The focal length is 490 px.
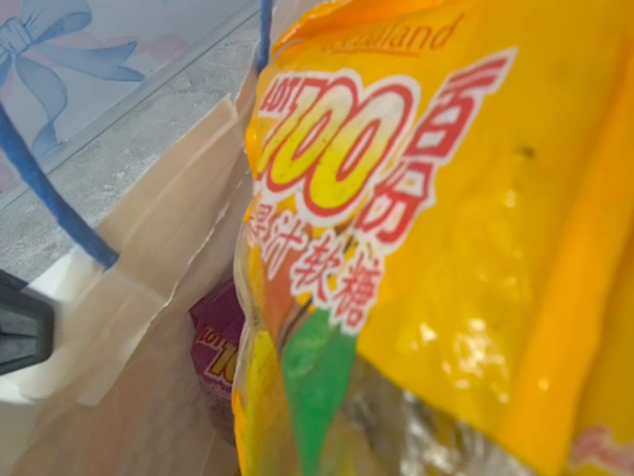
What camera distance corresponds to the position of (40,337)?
0.505 feet

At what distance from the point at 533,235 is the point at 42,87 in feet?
1.883

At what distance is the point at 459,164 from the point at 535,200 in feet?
0.048

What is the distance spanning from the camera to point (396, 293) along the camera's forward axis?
70 millimetres

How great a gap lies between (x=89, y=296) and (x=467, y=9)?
135mm

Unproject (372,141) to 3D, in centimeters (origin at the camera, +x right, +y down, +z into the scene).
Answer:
(1.1, -1.7, 8.9)

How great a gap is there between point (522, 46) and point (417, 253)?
1.35 inches

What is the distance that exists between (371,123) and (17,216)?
505 millimetres

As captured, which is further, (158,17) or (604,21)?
(158,17)

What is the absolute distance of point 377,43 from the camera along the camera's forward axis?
0.103 metres

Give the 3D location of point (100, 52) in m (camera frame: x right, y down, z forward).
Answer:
(-0.220, -0.180, 0.547)

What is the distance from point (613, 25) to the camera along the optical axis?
6.0cm

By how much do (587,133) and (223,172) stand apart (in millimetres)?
144

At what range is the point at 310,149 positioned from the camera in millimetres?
102

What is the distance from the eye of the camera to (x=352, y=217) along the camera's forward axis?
0.083 metres

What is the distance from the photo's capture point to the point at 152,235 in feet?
0.565

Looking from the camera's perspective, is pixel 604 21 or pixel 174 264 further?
pixel 174 264

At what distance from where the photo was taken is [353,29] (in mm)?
117

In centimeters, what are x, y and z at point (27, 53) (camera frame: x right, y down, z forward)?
(-26.5, -16.2, 50.2)

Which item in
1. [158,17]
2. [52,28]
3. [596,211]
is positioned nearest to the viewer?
[596,211]

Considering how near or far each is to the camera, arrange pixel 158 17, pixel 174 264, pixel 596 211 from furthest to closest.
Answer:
pixel 158 17, pixel 174 264, pixel 596 211

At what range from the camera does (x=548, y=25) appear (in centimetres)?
6.8
